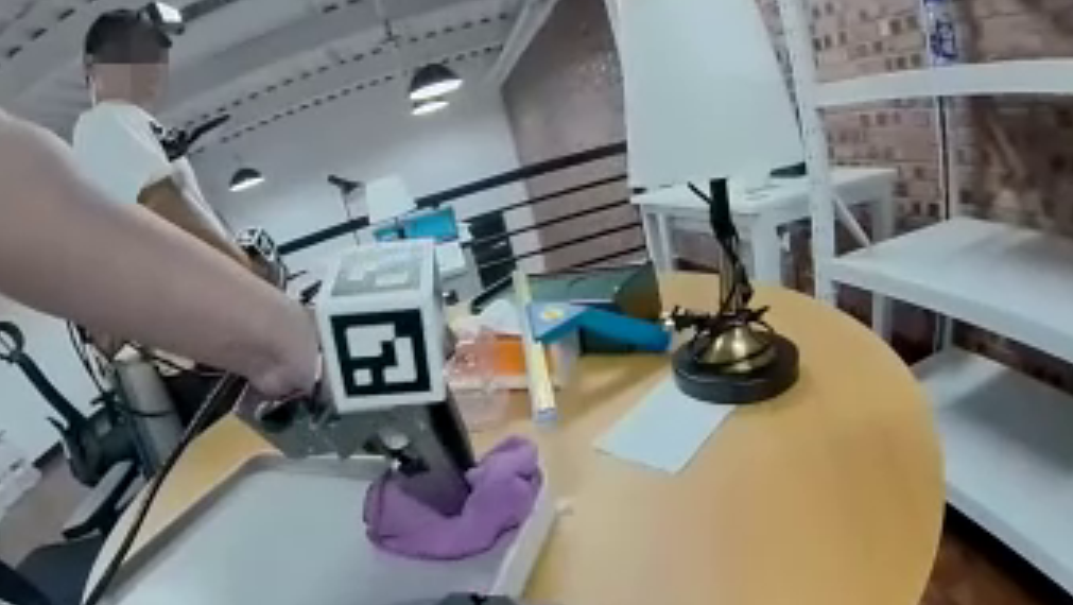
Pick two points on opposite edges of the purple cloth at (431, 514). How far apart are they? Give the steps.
True span ≈ 13.1 cm
Endpoints: (368, 534), (538, 483)
Apparent span = √((538 − 368)² + (534 − 483)²) = 177 px
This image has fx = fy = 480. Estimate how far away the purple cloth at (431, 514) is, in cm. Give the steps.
Distance from the camera = focal length × true span / apparent span = 480 × 13.1 / 177 = 35.5 cm
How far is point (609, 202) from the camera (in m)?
3.282
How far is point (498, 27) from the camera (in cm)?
429.7
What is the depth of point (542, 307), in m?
0.547
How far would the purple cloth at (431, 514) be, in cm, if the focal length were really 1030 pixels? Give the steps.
Distance from the camera = focal length × true span / apparent span = 1030 × 13.1 / 177 = 76.2 cm
